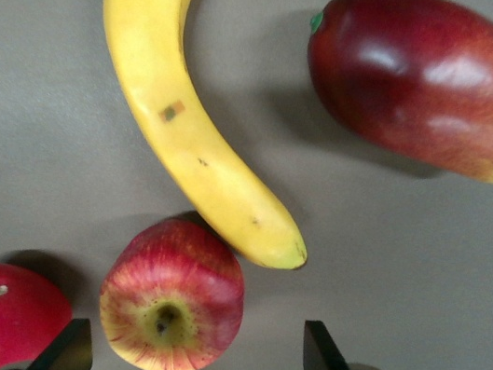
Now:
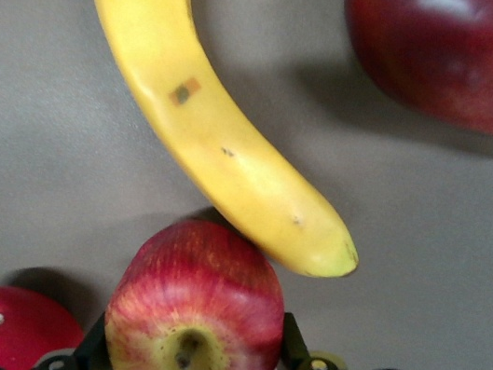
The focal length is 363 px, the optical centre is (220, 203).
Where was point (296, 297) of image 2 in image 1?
[258, 285]
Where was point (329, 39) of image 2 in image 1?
[296, 72]
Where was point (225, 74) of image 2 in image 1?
[209, 93]
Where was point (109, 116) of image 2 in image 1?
[108, 121]
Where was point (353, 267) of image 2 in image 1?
[302, 262]
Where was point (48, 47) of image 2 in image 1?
[59, 58]
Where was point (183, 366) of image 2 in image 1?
[160, 330]
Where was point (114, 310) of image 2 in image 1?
[110, 283]
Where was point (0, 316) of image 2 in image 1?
[4, 287]
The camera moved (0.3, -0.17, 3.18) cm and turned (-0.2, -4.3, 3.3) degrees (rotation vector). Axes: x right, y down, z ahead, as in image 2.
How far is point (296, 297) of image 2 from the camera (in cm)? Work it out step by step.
Match in image 1: (258, 285)
Lens distortion: small
With the camera's turn undone = (258, 285) rotated by (0.2, 4.3, -3.3) degrees = (290, 281)
Parallax in y = 281 − 297 = -16 px
Pixels from centre = 281 − 203 = 78 px
Depth = (focal length × move down − pixels from centre × move ahead) / parallax = (363 × (-0.17) − 78 × 3.18) / (-16) = (-61.71 − 248.04) / (-16) = -309.75 / (-16) = 19.4 cm
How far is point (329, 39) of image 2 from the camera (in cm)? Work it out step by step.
Match in image 1: (296, 72)
Lens distortion: small
With the camera's turn undone = (296, 72) rotated by (0.2, 4.3, -3.3) degrees = (317, 63)
Parallax in y = 63 − 39 = 24 px
Pixels from centre = 63 − 203 = -140 px
Depth = (focal length × move down − pixels from centre × move ahead) / parallax = (363 × (-0.17) − (-140) × 3.18) / 24 = (-61.71 − (-445.2)) / 24 = 383.49 / 24 = 16.0 cm
